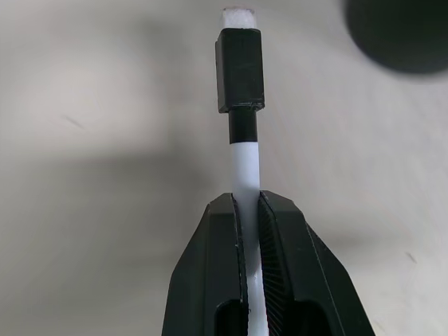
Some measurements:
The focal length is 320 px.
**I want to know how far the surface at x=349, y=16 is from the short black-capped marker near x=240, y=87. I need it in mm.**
75 millimeters

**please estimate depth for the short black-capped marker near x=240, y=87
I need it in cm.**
9.2 centimeters

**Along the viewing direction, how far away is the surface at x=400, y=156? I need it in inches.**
5.0 inches

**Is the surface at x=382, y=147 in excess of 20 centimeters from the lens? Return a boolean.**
false

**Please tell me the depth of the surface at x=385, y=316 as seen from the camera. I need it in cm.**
11.4 centimeters

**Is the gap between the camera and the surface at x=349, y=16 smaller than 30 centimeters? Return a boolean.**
true

